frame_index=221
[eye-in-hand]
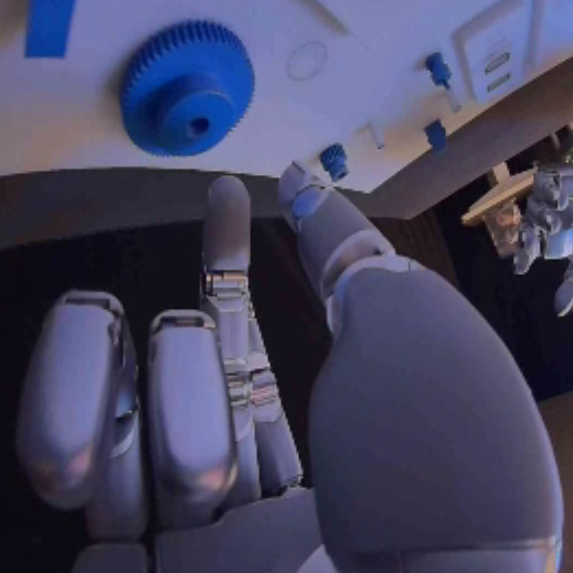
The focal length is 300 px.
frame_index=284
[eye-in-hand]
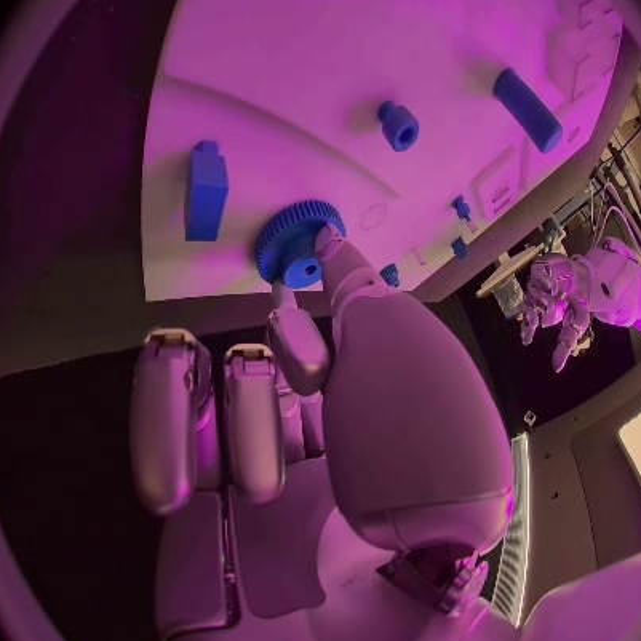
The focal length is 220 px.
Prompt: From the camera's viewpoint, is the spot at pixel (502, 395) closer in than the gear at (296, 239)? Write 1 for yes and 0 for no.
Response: 0

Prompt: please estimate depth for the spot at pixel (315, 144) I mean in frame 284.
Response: 8.9 centimeters

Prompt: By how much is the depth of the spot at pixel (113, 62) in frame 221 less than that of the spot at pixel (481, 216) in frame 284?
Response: 12.7 centimeters

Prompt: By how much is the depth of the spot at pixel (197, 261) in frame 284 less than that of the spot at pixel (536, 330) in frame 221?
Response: 210.2 centimeters

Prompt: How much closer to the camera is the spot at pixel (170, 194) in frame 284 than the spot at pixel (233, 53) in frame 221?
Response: 3.2 centimeters

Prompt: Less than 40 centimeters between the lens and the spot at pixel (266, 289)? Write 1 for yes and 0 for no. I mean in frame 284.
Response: 1

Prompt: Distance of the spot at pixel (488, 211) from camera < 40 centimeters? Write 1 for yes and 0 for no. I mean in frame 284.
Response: 1

